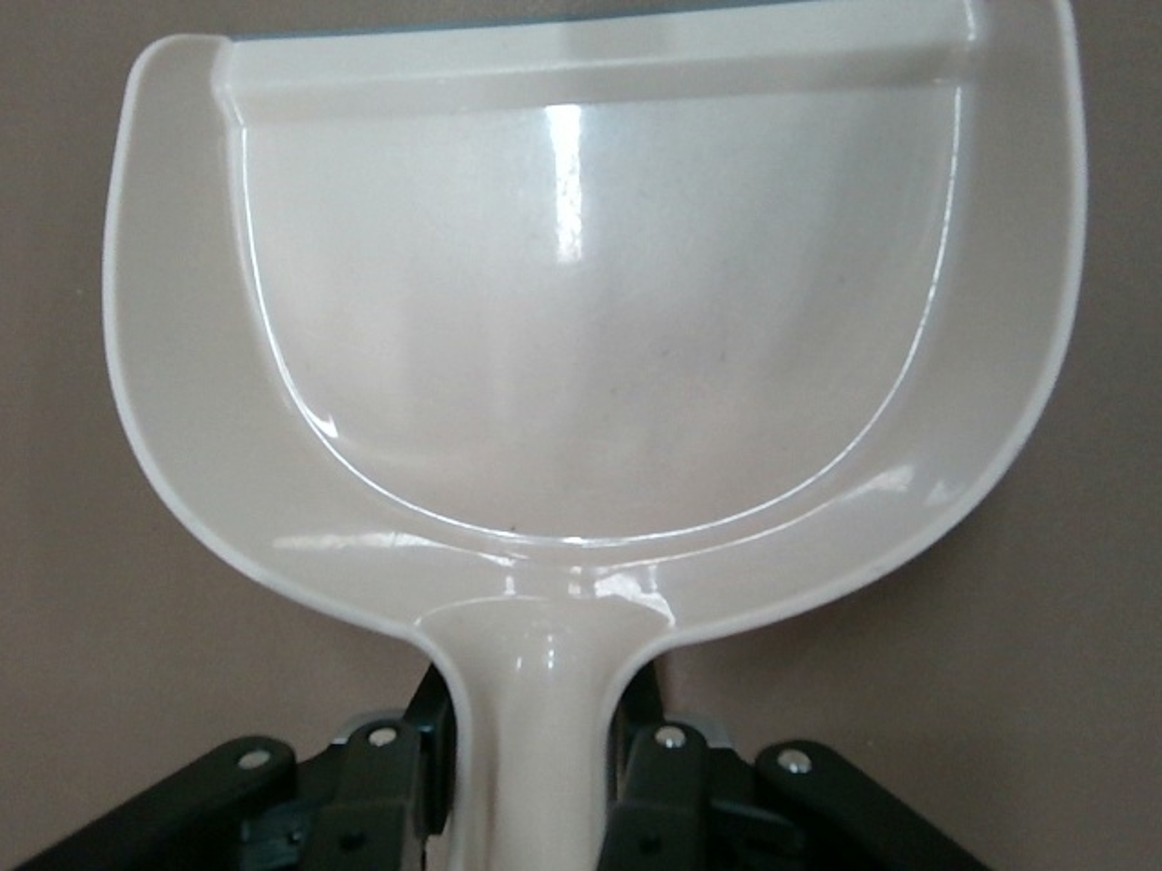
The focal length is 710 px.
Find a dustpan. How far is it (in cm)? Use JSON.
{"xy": [563, 349], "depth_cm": 20.1}
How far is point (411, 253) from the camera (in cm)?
20.6
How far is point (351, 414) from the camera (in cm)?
20.4
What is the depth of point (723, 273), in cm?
19.7
